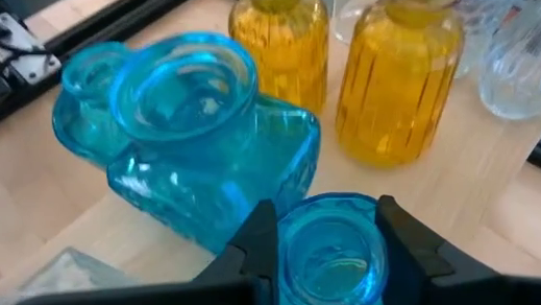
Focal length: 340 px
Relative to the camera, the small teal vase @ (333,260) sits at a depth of 92 mm.
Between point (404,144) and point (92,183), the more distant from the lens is point (92,183).
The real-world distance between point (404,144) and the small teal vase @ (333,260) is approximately 128 mm.
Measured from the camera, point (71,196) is 413 mm away.
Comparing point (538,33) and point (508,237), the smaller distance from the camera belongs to point (538,33).
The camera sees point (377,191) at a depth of 213 mm.
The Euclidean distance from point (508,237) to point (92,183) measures 469 mm.
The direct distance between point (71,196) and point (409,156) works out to 387 mm.
